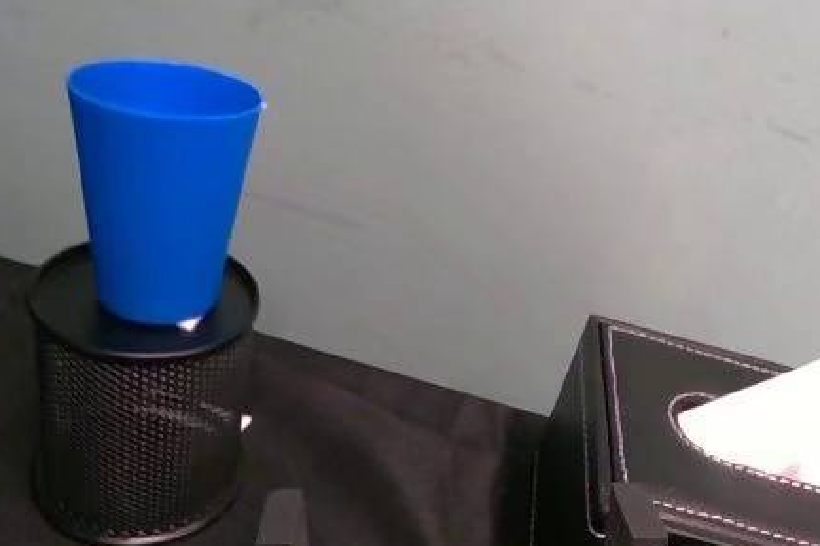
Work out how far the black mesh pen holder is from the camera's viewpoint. Around 26.5 centimetres.
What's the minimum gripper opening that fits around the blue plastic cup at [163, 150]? Roughly 5.0 centimetres.
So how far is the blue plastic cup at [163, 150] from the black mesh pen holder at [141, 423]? About 10.1 centimetres, straight-line.
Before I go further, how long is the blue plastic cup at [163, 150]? close to 9.5 centimetres
